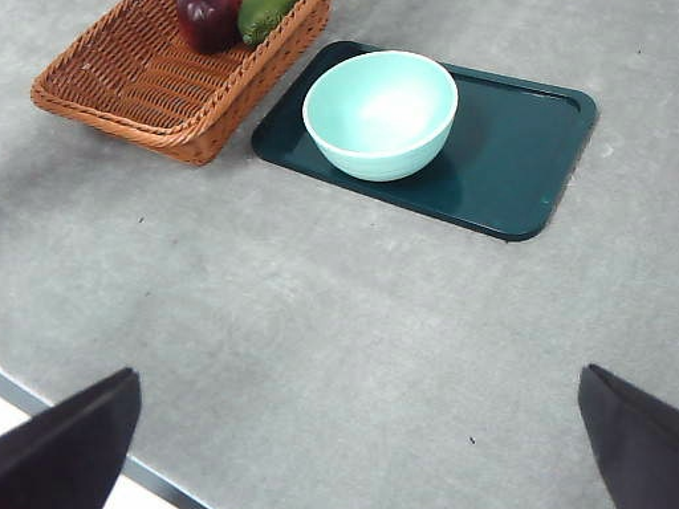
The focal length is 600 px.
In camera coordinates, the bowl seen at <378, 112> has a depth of 502 millimetres.
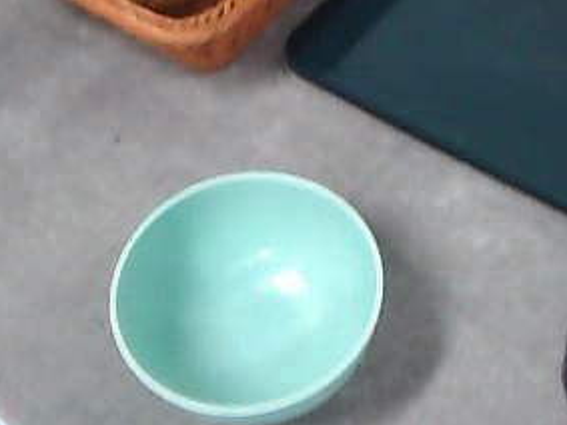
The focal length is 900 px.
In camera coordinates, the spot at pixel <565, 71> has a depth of 502 millimetres.
